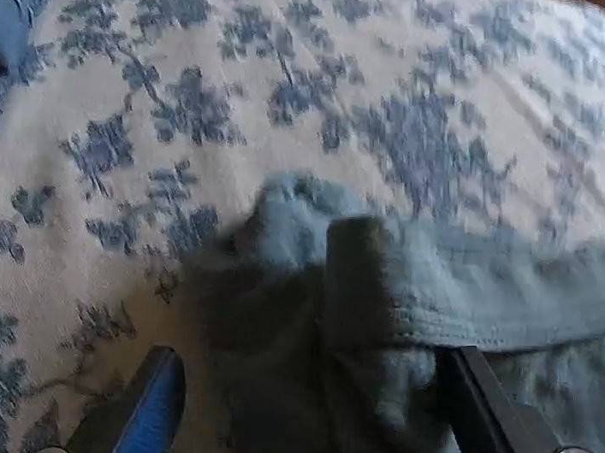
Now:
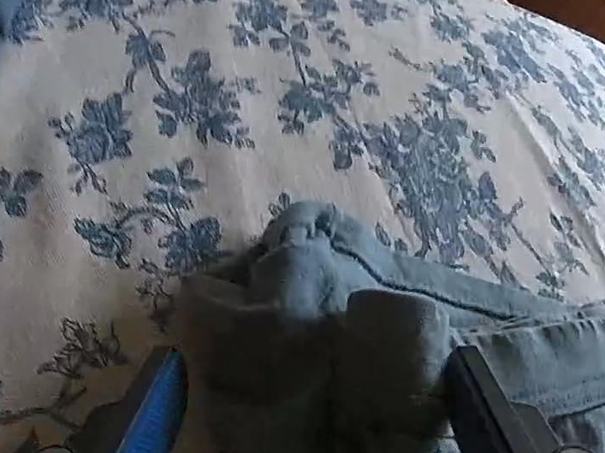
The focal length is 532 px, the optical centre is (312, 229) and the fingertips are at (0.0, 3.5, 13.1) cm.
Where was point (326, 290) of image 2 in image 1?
[307, 245]
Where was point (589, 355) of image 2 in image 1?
[587, 285]
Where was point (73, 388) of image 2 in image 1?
[88, 360]
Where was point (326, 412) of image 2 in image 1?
[322, 360]
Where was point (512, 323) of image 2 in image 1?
[507, 266]
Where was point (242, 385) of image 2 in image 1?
[241, 342]
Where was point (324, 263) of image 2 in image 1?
[303, 222]
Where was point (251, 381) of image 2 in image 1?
[249, 339]
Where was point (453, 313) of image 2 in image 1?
[447, 264]
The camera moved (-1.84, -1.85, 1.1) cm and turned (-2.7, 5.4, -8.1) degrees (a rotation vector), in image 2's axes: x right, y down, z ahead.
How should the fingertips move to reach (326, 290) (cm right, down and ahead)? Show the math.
Same point in image 1: (307, 245)
Lens distortion: small
With the camera's turn undone = (307, 245) rotated by (2.7, -5.4, 8.1) degrees = (256, 216)
Parallax in y = 216 − 290 = -74 px
Pixels from centre = 216 − 229 = -13 px
Depth = (focal length × move down − pixels from centre × move ahead) ÷ parallax = (532 × (-1.85) − (-13) × 1.1) ÷ (-74) = (-984.2 − (-14.3)) ÷ (-74) = -969.9 ÷ (-74) = 13.1 cm
Right of the camera = (x − centre x) × depth ÷ focal length = (326 − 312) × 13.1 ÷ 532 = 0.3 cm
Down from the camera = (y − centre y) × depth ÷ focal length = (290 − 229) × 13.1 ÷ 532 = 1.5 cm
Offset = (right, down, depth) − fingertips = (0.3, 1.5, 13.1) − (0.0, 3.5, 13.1) = (0.3, -2.0, 0.0) cm
Between the fingers? no
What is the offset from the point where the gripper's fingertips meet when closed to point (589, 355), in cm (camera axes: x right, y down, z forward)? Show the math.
Same point in image 1: (587, 285)
Lens distortion: too large to triangulate
Depth ≈ 15.4 cm
Right of the camera ≈ 9.1 cm
Down from the camera ≈ 4.1 cm
Offset = (right, down, depth) − fingertips = (9.1, 4.1, 15.4) − (0.0, 3.5, 13.1) = (9.1, 0.6, 2.3) cm
Between the fingers? no
